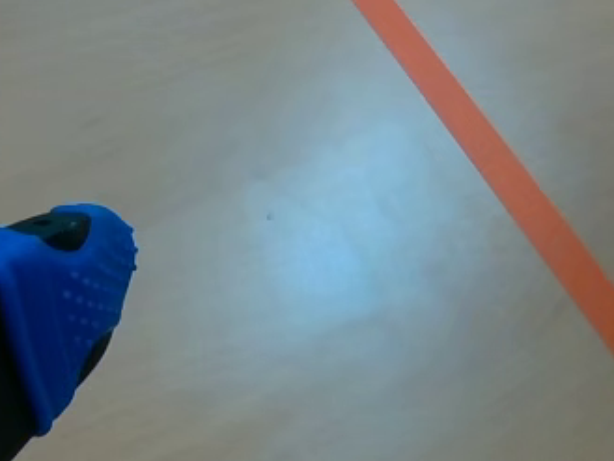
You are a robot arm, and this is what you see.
Of the spot at pixel (90, 81) and the spot at pixel (267, 312), the more remote from the camera is the spot at pixel (90, 81).
Of the spot at pixel (334, 271) and the spot at pixel (562, 19), the more remote from the camera is the spot at pixel (562, 19).
Of the spot at pixel (489, 168) and the spot at pixel (495, 456), the more remote from the camera is the spot at pixel (489, 168).
Measured from the camera, the spot at pixel (572, 305) is 28.3 centimeters away.
The Euclidean distance from the spot at pixel (562, 19) to the spot at pixel (267, 312) measures 20.8 centimeters.
